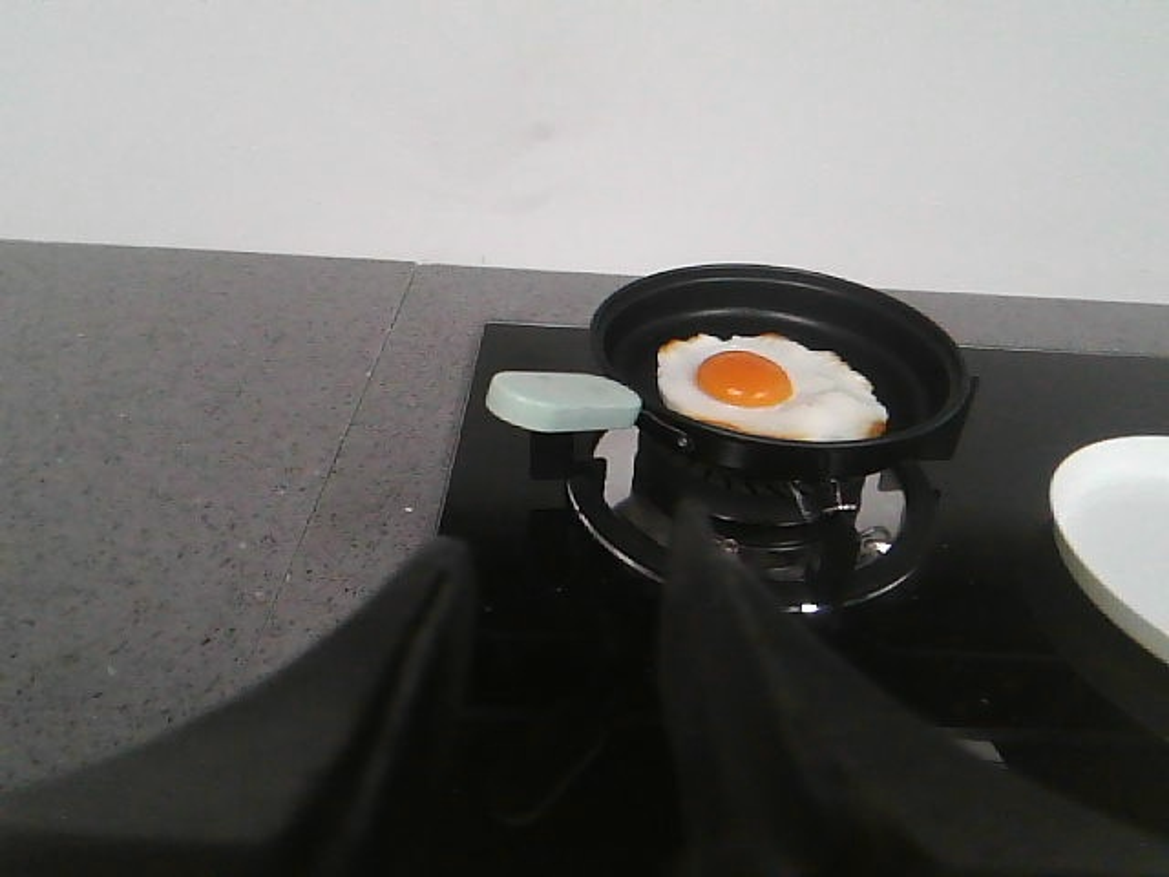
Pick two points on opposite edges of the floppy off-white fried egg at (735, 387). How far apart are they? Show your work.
Actual span ≈ 9.5 cm
Edge pixels: (660, 387), (872, 387)
Span in the image = 872 - 660 = 212 px
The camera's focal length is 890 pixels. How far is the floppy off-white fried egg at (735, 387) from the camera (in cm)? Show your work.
Distance = focal length * actual span / span in the image = 890 * 9.5 / 212 = 39.9 cm
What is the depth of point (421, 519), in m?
0.423
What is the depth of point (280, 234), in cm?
66.8
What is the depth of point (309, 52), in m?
0.597
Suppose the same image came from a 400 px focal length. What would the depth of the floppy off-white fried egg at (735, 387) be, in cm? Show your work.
Distance = focal length * actual span / span in the image = 400 * 9.5 / 212 = 17.9 cm
